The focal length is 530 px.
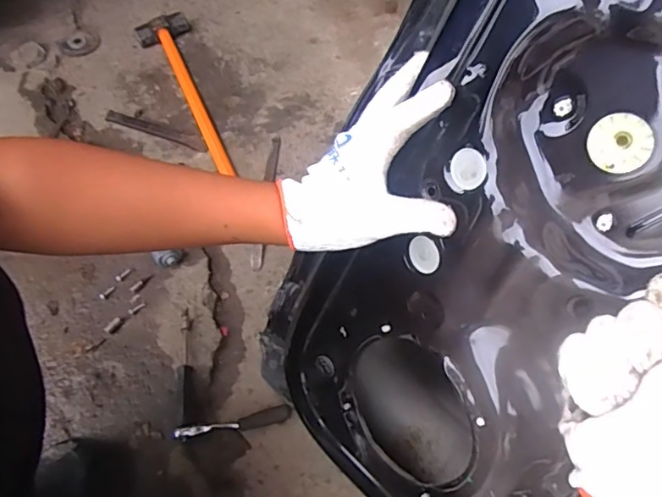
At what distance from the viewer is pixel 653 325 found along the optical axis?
294 millimetres

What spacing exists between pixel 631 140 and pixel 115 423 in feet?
2.289

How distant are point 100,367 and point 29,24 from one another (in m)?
0.814

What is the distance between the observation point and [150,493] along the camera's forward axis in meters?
0.681

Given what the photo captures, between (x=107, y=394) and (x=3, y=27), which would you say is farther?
(x=3, y=27)

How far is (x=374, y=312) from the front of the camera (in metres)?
0.491

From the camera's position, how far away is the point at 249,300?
834 millimetres

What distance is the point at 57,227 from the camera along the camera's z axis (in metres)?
0.388

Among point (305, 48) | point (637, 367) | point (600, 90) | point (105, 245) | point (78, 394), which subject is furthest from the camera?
point (305, 48)

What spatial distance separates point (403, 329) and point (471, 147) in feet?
0.575

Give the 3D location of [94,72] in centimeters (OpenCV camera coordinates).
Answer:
(-47.7, -35.8, 109.2)

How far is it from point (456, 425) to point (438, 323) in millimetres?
207

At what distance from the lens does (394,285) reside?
1.527 feet

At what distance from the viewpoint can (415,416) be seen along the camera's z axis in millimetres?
619

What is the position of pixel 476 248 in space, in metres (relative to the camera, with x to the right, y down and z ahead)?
(0.113, 0.000, 0.404)

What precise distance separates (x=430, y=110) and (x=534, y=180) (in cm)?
9.3

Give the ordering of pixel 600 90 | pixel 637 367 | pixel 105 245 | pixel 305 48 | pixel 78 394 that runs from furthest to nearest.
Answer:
pixel 305 48 → pixel 78 394 → pixel 105 245 → pixel 600 90 → pixel 637 367

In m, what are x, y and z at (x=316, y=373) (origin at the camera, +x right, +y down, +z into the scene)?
(-0.014, 0.126, 0.547)

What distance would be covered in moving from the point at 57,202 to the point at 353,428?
0.343 meters

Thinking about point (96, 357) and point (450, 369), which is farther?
point (96, 357)

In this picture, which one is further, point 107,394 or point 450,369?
point 107,394

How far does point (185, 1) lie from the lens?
1157 millimetres

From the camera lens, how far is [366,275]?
19.06 inches
